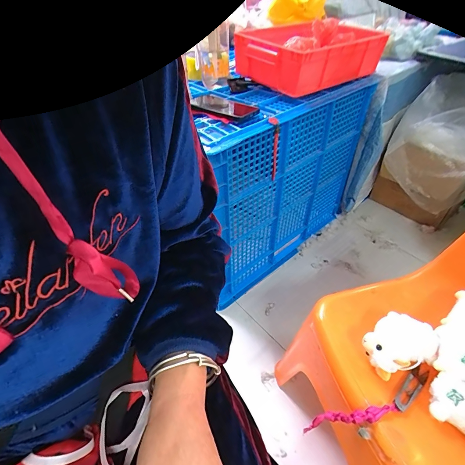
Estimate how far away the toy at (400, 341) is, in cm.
46.0
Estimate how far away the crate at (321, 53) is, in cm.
77.2
